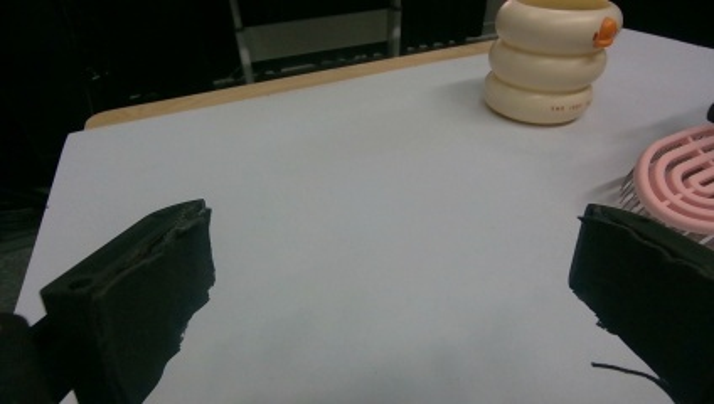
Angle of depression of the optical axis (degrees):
39 deg
